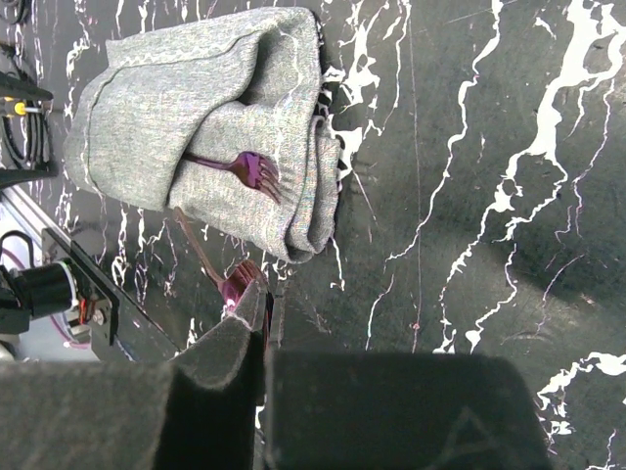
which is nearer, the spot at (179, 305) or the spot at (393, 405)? spot at (393, 405)
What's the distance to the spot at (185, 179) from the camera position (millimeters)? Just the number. 315
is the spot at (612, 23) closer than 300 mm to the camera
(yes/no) Yes
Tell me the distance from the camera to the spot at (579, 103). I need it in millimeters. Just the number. 172
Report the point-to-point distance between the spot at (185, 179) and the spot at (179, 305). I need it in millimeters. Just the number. 130
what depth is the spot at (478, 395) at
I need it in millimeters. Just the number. 32
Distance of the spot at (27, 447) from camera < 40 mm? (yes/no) Yes
